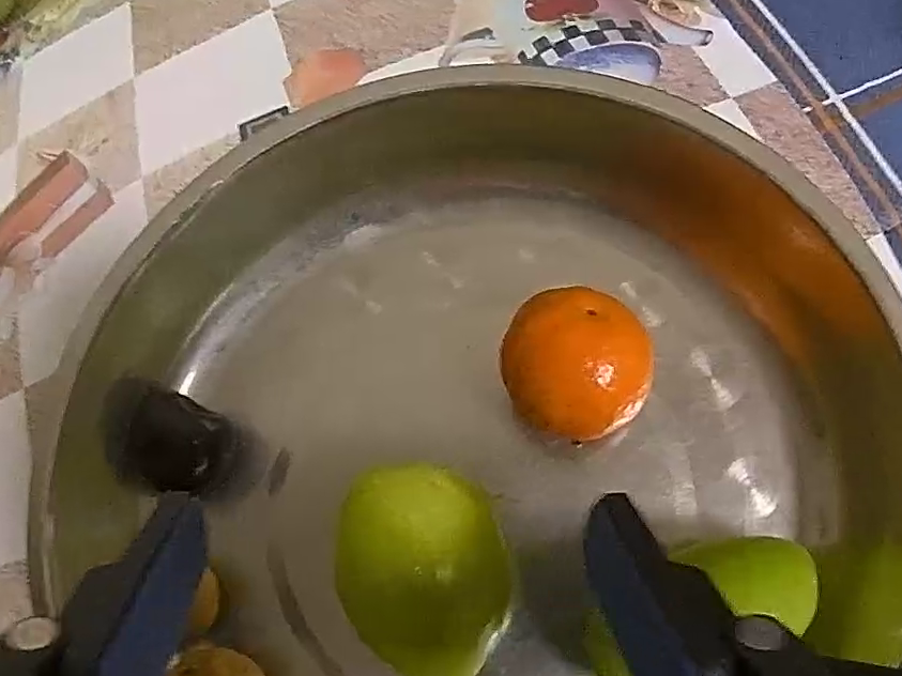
Question: How broad is the orange near (575, 353)? Answer in a sentence.
Answer: The estimated width of the orange near (575, 353) is 3.6 cm.

Question: At what distance from the camera does the steel bowl near (331, 286) appear? Answer in a sentence.
Answer: The z-distance from the camera to the steel bowl near (331, 286) is 19.4 cm.

Question: Range to the orange near (575, 353)? Answer in a sentence.
Answer: From where the picture was taken, the orange near (575, 353) is about 14.1 cm away.

